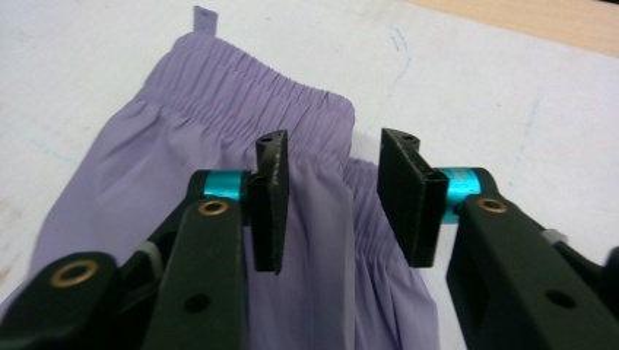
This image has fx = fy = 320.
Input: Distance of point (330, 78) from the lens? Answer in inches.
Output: I'd say 7.4 inches.
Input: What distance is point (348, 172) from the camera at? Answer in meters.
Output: I'd say 0.149 meters.
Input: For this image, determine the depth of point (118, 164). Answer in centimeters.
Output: Roughly 16.7 centimeters from the viewpoint.
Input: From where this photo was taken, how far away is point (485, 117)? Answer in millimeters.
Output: Roughly 164 millimeters.
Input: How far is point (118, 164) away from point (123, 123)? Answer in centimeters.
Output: Best guess: 2.3 centimeters.
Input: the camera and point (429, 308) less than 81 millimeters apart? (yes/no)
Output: No.
